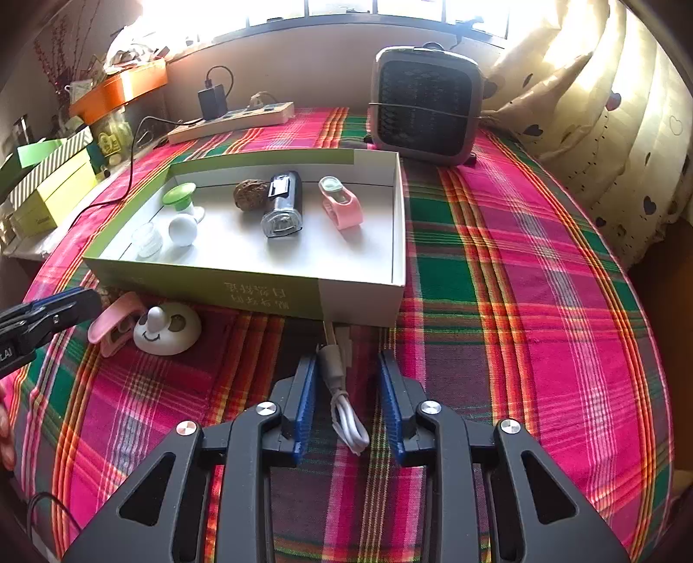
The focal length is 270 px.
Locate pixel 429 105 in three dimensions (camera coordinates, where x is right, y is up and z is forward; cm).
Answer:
(8.5, 18.5, 21.0)

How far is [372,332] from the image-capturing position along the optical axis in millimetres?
140

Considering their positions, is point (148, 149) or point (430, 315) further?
point (148, 149)

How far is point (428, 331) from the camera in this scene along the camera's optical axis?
139 mm

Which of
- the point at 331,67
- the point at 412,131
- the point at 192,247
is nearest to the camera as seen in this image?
the point at 192,247

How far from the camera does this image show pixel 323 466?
0.323 ft

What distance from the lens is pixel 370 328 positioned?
14.1 centimetres

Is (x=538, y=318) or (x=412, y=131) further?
(x=412, y=131)

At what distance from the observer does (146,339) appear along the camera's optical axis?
113mm

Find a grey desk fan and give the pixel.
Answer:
[427, 103]

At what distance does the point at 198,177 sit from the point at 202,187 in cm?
1.3

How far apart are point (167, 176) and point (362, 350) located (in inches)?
10.55

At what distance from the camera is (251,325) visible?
0.470ft

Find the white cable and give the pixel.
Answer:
(344, 407)

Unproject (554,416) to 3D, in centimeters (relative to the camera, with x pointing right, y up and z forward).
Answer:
(11.6, -6.9, 10.1)

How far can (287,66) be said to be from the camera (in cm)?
41.1

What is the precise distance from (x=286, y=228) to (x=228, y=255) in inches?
1.79

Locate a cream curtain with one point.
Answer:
[607, 129]

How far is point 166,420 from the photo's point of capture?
0.11 metres

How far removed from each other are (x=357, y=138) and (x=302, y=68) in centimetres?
30.3
